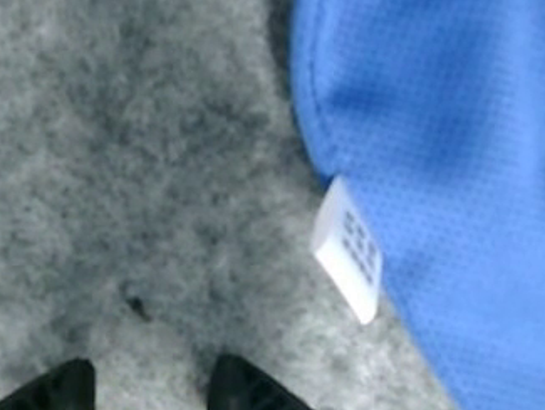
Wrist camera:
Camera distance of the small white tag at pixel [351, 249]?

11.4 centimetres

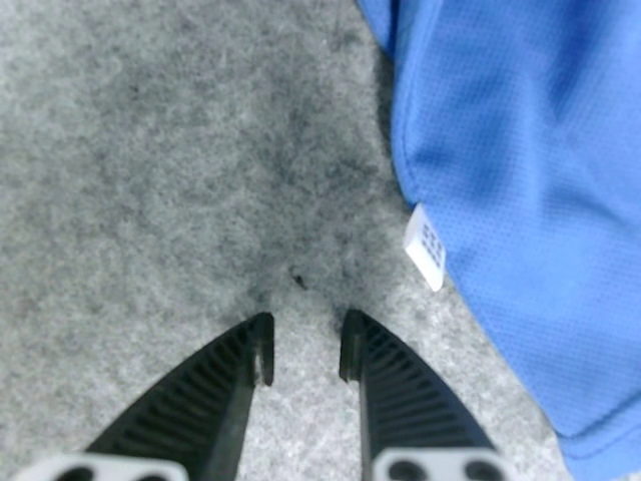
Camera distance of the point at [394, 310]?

12.3 centimetres

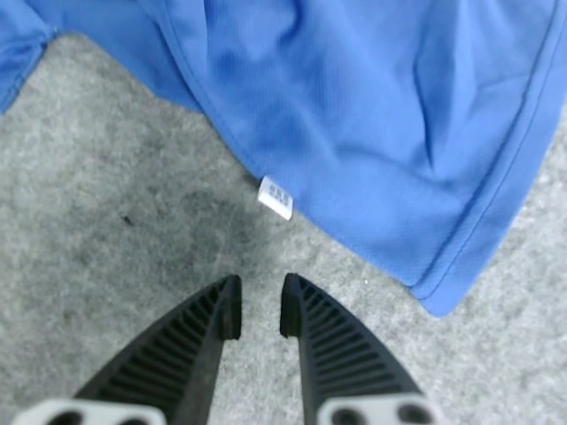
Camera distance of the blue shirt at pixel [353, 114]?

17.9 centimetres

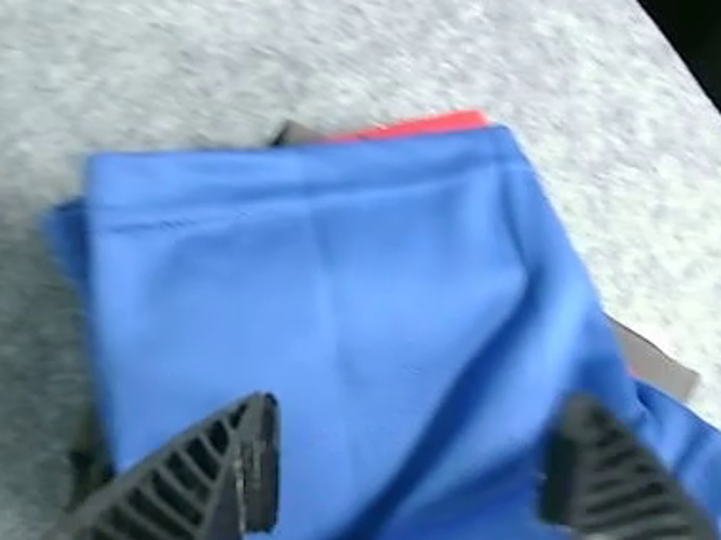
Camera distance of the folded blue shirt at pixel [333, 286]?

28.0 centimetres

